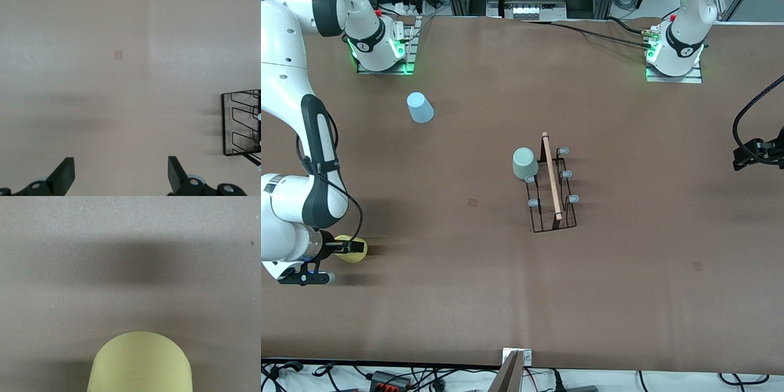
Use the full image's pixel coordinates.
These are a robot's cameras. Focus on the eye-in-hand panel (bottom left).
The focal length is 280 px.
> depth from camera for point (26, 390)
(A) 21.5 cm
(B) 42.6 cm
(A)
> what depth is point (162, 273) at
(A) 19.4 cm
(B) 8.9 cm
(A)
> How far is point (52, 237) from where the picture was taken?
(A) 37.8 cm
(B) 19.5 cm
(B)
